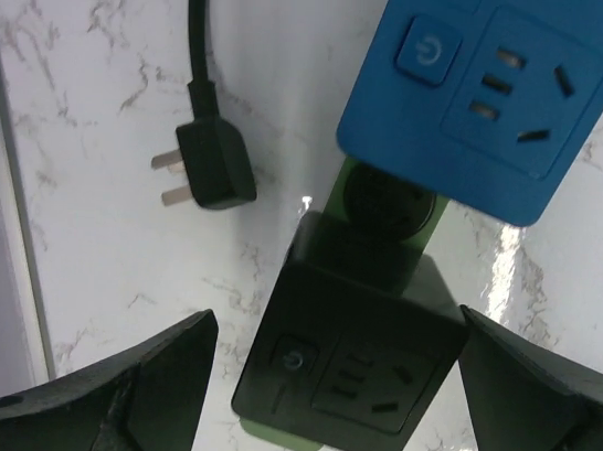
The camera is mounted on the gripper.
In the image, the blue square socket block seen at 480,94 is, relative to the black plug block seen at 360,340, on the right.
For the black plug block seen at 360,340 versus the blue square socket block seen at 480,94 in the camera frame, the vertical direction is down.
